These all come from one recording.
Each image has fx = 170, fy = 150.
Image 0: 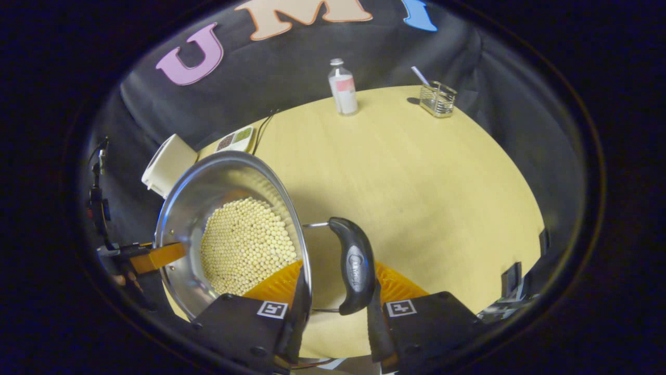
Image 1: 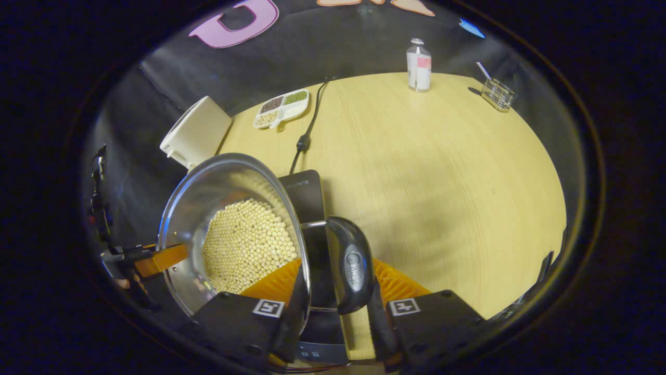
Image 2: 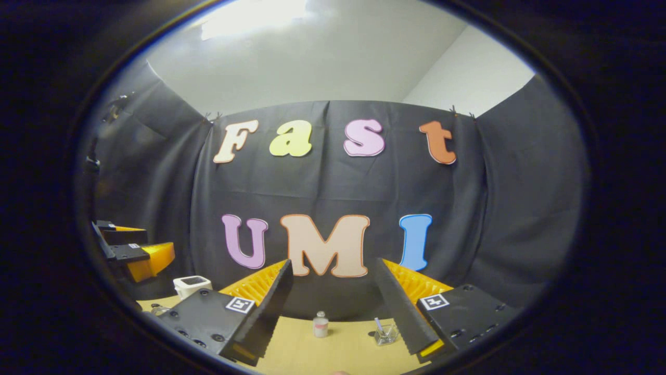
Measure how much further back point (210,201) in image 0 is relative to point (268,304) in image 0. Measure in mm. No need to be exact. 147 mm
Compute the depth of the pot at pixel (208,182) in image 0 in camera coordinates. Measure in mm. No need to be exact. 188 mm
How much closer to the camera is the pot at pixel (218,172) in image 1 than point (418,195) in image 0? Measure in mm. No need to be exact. 28 mm
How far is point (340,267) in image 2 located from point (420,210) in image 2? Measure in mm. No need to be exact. 334 mm
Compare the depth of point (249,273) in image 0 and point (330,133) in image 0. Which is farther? point (330,133) in image 0
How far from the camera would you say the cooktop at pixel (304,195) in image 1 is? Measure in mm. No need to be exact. 212 mm
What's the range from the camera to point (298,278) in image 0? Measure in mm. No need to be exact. 101 mm
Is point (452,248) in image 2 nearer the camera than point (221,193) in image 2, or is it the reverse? point (452,248) in image 2
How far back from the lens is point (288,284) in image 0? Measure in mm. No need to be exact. 93 mm
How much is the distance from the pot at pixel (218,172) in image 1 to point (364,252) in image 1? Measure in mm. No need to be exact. 198 mm
